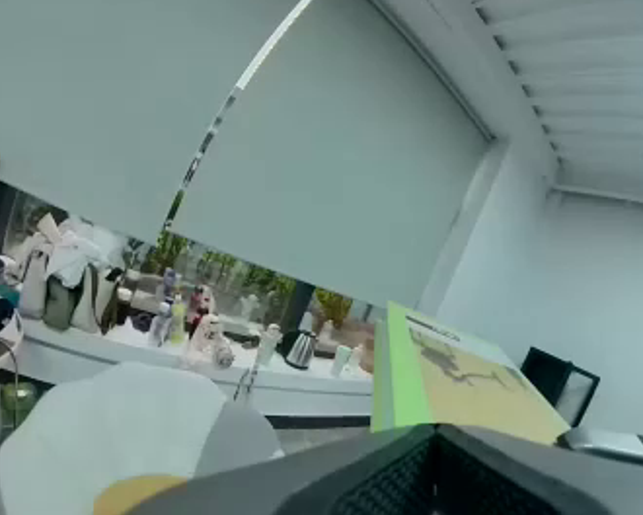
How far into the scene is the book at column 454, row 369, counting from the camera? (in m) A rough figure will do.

Approximately 0.22 m.

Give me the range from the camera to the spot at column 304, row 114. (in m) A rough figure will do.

I'd say 1.61 m.

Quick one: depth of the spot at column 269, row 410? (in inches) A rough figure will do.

It's roughly 65 in from the lens.

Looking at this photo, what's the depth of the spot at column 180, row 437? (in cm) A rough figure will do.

96 cm, roughly.

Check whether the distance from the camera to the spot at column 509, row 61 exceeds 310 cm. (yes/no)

no

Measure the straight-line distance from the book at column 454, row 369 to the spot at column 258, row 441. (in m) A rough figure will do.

Around 1.01 m, point to point.

